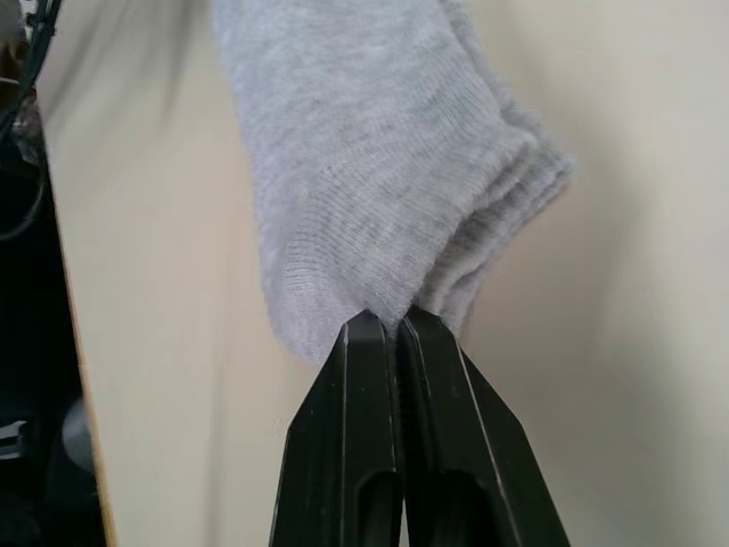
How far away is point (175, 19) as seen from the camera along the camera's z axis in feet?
0.796

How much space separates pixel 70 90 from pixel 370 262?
308mm

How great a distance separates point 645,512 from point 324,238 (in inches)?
3.44

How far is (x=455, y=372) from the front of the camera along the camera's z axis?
0.071m

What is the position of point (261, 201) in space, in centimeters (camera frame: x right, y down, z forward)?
(-3.0, -2.0, 12.9)

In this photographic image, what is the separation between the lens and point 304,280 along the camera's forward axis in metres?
0.109

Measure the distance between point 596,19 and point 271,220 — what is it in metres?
0.099

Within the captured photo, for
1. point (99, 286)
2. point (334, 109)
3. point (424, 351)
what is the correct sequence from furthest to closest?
point (99, 286) > point (334, 109) > point (424, 351)

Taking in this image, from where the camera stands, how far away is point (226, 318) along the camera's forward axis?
16.2 cm

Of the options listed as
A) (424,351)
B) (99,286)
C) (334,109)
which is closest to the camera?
(424,351)

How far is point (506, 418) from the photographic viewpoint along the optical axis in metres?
0.065

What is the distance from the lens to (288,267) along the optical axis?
112 millimetres

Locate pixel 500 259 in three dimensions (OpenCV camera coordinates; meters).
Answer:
(0.031, -0.003, 0.099)

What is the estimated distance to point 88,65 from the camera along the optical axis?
0.952 feet

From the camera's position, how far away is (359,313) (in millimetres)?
87

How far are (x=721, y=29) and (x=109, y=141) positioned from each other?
27.1 centimetres

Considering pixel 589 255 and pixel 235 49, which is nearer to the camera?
pixel 589 255

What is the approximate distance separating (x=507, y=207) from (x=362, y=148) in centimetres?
3.6

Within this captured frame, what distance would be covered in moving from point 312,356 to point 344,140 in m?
0.053

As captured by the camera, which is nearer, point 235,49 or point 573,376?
point 573,376

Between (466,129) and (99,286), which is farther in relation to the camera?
(99,286)

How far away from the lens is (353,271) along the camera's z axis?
9.7 cm

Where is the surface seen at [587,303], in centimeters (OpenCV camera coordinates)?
(5.0, 0.7, 9.9)
